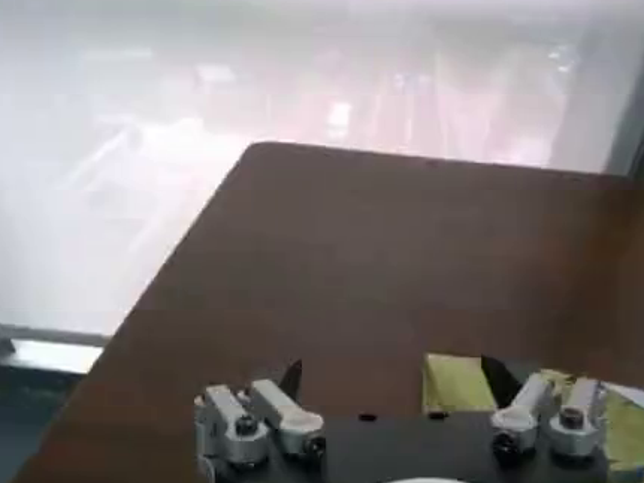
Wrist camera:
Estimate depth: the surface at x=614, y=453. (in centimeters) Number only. 26.4
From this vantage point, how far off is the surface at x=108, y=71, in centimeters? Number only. 75.3
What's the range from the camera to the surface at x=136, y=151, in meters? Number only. 0.824
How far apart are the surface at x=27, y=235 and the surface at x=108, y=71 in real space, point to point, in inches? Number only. 15.9
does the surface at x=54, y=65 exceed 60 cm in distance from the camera Yep.
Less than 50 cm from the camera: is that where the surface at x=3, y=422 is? Nope.
